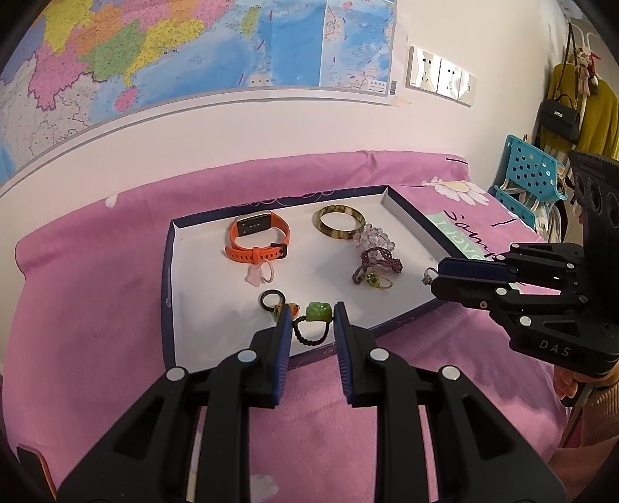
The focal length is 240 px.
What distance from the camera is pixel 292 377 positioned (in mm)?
159

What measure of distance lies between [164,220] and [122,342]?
196 mm

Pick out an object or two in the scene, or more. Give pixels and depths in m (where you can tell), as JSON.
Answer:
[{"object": "tortoiseshell bangle", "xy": [339, 221]}, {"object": "amber charm", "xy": [294, 310]}, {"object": "green stone", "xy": [319, 312], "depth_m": 0.123}, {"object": "map", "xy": [174, 47]}, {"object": "pink floral bedspread", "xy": [97, 294]}, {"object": "orange watch", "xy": [257, 236], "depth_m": 0.271}]

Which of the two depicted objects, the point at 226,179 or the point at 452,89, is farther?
the point at 452,89

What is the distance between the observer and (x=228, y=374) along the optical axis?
68 millimetres

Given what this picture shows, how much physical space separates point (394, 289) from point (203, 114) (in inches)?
12.72

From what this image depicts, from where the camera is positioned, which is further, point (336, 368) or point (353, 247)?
point (353, 247)

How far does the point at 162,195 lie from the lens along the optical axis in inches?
11.22

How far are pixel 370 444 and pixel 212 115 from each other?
39.4 cm

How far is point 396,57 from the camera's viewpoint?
296 mm

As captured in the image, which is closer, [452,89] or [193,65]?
[193,65]

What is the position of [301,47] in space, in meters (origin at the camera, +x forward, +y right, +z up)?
(0.246, -0.013, 0.286)

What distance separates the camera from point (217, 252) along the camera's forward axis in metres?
0.246

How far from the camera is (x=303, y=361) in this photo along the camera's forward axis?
0.156m

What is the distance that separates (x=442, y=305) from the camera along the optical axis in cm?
21.4

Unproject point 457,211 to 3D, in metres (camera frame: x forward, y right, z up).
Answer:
(0.362, 0.261, 0.069)

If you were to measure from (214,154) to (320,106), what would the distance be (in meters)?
0.178

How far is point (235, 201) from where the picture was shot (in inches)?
13.36
